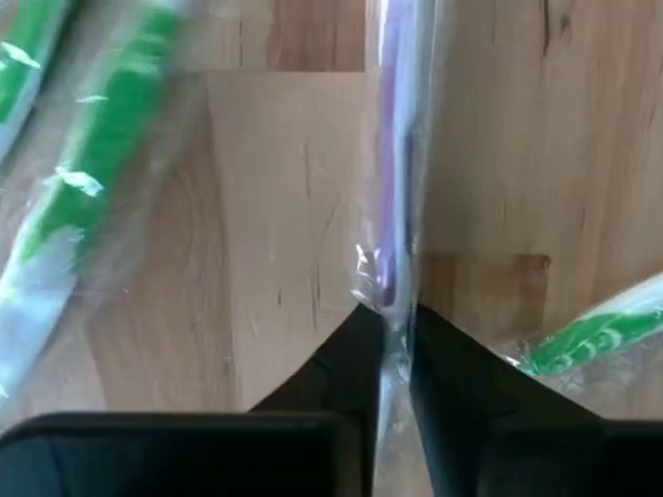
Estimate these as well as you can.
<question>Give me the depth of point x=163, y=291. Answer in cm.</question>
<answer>9.0 centimeters.</answer>
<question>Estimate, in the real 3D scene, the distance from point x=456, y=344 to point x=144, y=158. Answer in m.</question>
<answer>0.067 meters.</answer>
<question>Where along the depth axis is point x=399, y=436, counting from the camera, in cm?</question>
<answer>9.6 centimeters.</answer>
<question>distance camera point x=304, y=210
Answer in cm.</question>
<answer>8.5 centimeters.</answer>
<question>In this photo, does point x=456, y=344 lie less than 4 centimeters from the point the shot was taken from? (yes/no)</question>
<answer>No.</answer>
